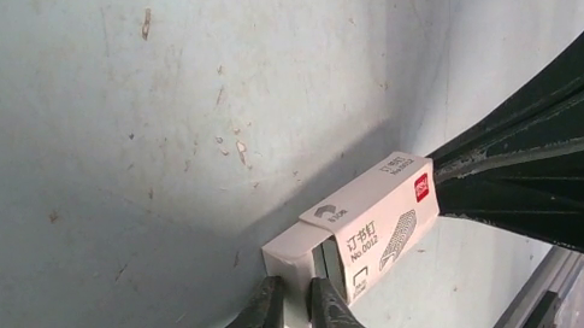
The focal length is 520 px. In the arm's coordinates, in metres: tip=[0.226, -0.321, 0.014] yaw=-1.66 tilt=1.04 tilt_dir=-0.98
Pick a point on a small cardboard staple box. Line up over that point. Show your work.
Small cardboard staple box: pixel (349, 236)
Going straight down, the gripper lands at: (272, 280)
Error right in the image ≈ 0.014 m
Error up in the image ≈ 0.013 m
Image right, in the arm's axes = (cos(yaw), sin(yaw)) = (cos(-1.66), sin(-1.66)) = (-0.089, -0.996)
Image up, in the arm's axes = (-sin(yaw), cos(yaw)) = (0.996, -0.089)
Move = error right × image right + error up × image up = 0.014 × (-0.089, -0.996) + 0.013 × (0.996, -0.089) = (0.012, -0.015) m
Target = tip + move = (0.226, -0.321) + (0.012, -0.015) = (0.238, -0.336) m
Length of the move = √(0.012² + (-0.015)²) = 0.019 m
Already lined up (within 0.02 m)? 0.019 < 0.02, so yes
